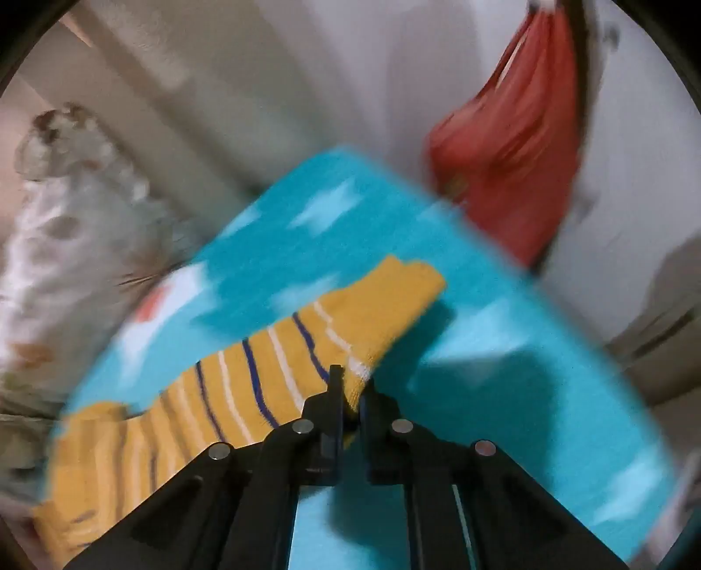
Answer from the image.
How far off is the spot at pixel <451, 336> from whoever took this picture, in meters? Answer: That's 0.143 meters.
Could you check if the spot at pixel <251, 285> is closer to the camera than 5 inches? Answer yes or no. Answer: no
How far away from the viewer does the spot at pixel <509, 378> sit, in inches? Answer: About 4.8 inches from the camera.
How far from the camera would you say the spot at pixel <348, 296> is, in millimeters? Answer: 155 millimeters from the camera.
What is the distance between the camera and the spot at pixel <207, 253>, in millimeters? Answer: About 256 millimeters from the camera.
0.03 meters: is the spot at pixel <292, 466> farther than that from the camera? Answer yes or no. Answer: yes
